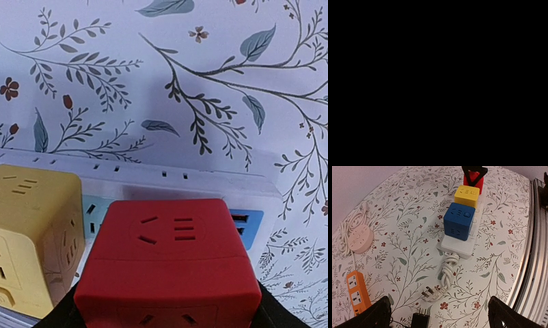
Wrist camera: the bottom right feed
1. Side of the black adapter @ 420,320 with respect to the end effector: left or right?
Left.
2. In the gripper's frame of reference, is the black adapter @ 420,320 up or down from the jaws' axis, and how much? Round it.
15 centimetres down.
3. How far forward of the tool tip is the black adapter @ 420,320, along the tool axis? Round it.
Roughly 6 centimetres.
